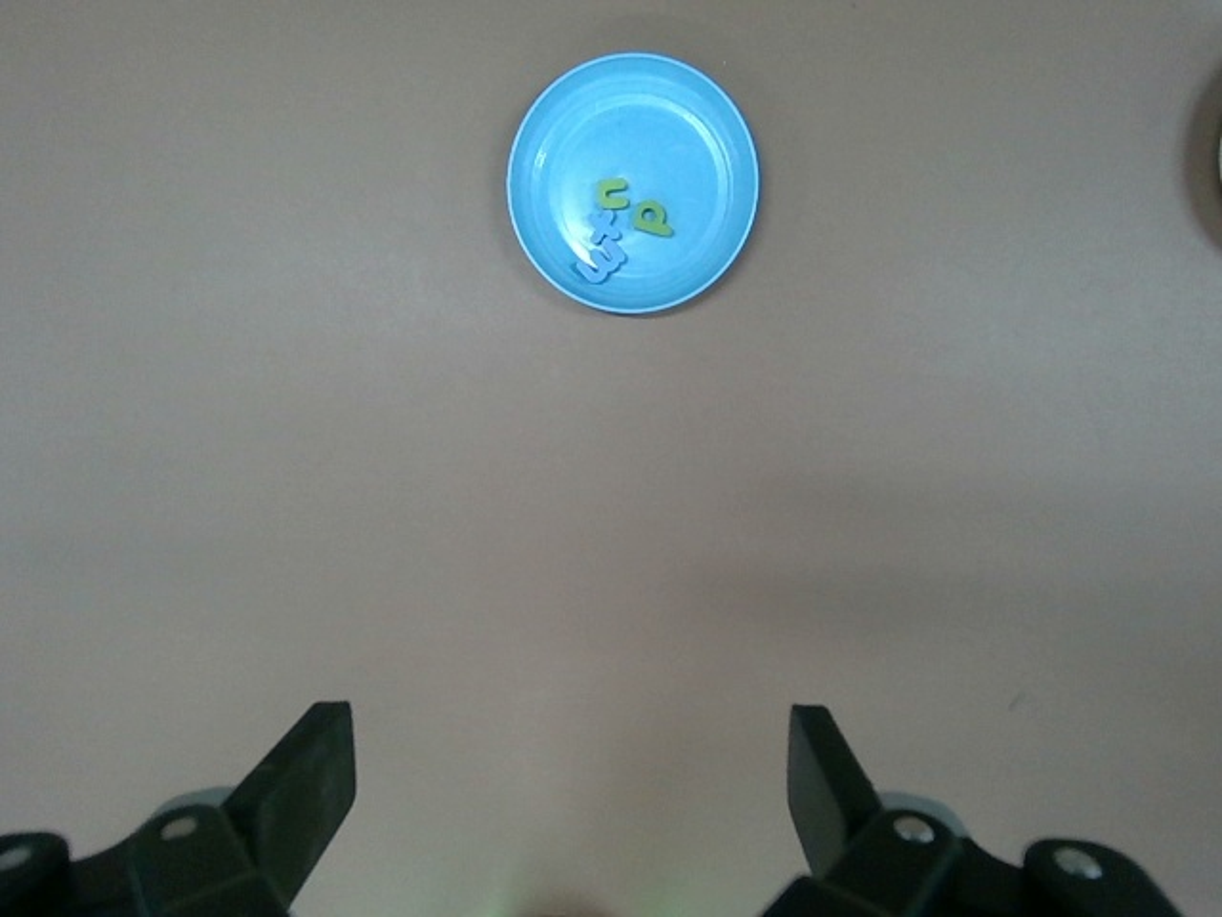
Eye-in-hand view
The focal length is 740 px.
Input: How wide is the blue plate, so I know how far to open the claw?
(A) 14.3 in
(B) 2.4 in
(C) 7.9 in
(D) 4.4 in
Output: C
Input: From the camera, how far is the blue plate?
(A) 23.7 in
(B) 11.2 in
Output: A
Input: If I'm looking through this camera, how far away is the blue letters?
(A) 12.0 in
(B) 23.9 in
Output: B
